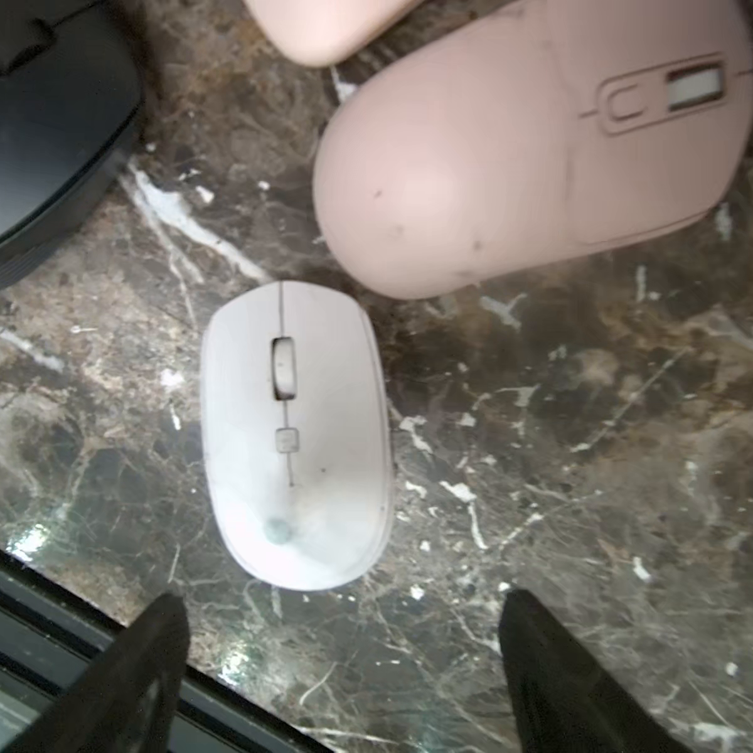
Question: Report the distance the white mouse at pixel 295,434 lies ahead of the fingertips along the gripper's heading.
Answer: 40 millimetres

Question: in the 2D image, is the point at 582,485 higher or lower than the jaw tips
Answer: Higher

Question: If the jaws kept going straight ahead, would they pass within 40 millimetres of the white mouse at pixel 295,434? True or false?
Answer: True

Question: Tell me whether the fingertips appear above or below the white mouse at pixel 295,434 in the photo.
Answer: Below

